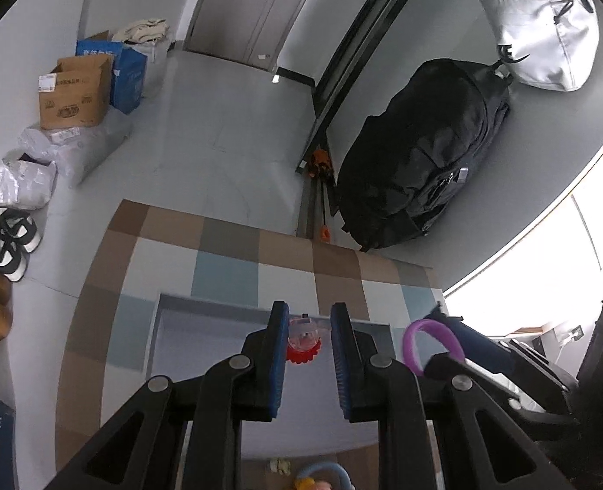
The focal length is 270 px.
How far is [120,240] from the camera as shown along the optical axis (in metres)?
0.21

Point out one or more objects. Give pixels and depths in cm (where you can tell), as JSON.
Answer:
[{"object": "grey bag", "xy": [538, 28]}, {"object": "black backpack", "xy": [421, 154], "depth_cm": 41.0}, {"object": "checked tablecloth", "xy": [230, 254], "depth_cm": 26.5}, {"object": "grey open box", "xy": [204, 323], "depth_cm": 18.4}]

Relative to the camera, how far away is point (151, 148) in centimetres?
88.8

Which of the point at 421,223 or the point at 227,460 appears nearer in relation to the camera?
the point at 227,460

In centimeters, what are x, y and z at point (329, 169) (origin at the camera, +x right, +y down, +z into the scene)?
(12.2, -33.1, 113.4)

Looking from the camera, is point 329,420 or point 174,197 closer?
point 329,420

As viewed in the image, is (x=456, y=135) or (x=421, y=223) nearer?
(x=456, y=135)

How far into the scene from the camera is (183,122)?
1.07m

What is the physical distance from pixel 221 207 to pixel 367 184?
0.53 m

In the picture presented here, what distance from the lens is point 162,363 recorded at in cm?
17.1

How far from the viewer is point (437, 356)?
0.10m

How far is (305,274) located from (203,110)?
50.00 inches

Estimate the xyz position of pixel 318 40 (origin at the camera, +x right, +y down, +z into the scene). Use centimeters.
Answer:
(13.2, -172.6, 176.7)

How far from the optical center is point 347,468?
170 millimetres

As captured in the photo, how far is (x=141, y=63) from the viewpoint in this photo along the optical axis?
0.82 m

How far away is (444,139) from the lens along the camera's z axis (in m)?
0.37

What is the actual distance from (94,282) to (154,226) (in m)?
0.09

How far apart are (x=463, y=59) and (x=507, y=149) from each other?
0.35m
